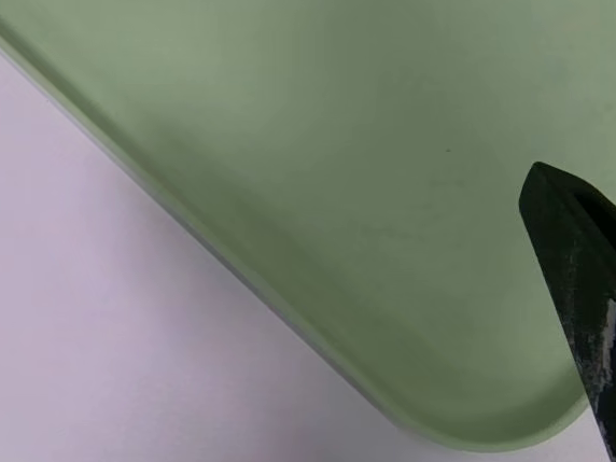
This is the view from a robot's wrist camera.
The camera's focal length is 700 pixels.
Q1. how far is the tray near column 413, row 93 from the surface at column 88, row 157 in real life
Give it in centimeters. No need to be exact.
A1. about 11 cm

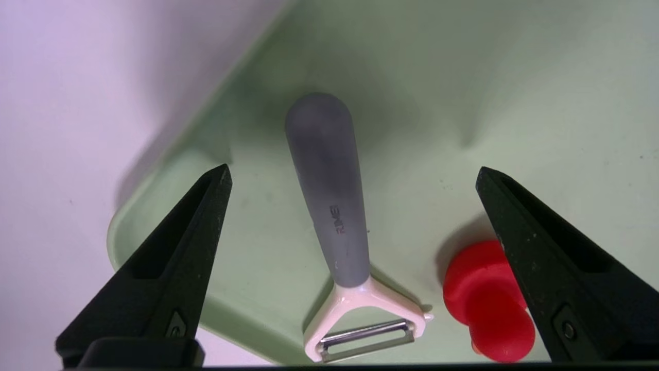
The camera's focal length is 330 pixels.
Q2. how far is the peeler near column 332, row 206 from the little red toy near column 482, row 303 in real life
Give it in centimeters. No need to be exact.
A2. about 9 cm

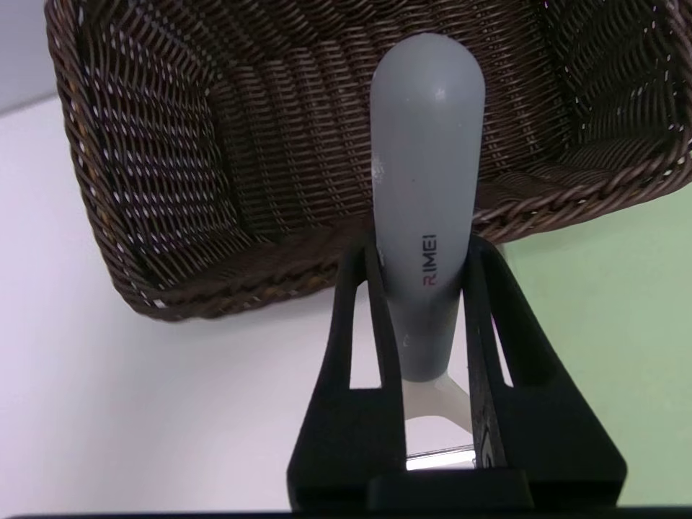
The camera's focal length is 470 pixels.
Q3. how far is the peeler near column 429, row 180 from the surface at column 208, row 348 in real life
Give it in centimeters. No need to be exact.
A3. about 30 cm

